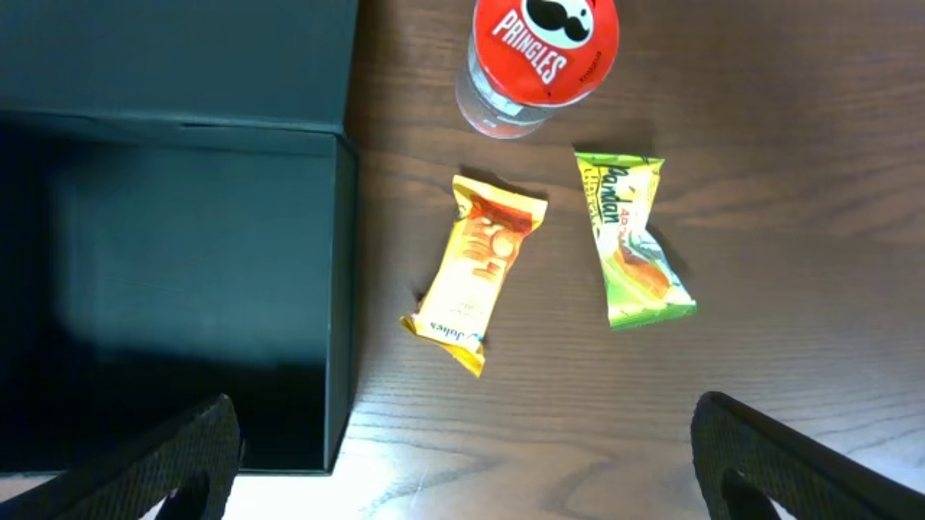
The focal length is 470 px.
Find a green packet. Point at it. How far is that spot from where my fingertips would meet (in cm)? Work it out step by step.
Where the fingertips would meet: at (457, 429), depth ≈ 9.5 cm
Green packet: at (646, 295), depth ≈ 30.9 cm
Forward = object depth - fingertip depth = 30.9 - 9.5 = 21.4 cm
Right of the fingertips ≈ 12.5 cm
Down from the fingertips ≈ -1.0 cm
Total distance = √(forward² + right² + down²) = √(21.4² + 12.5² + (-1.0)²) = 24.8 cm
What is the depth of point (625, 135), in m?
0.329
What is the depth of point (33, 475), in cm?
23.2
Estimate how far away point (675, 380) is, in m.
0.347
